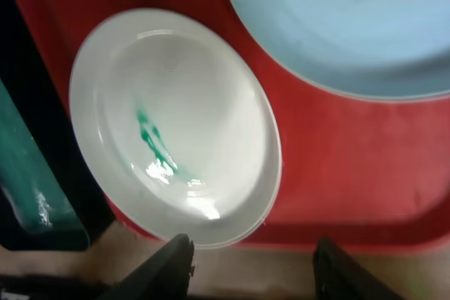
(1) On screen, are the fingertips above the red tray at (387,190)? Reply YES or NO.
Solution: NO.
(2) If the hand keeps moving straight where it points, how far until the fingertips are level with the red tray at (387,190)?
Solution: Approx. 0.080 meters.
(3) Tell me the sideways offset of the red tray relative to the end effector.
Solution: Around 0.091 meters to the right.
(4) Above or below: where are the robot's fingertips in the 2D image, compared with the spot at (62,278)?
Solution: The robot's fingertips appear above the spot at (62,278) in the 2D image.
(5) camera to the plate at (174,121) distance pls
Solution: Maybe 0.222 meters.
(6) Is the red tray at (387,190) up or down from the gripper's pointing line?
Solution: You'd move down.
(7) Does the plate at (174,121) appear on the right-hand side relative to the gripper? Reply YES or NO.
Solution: NO
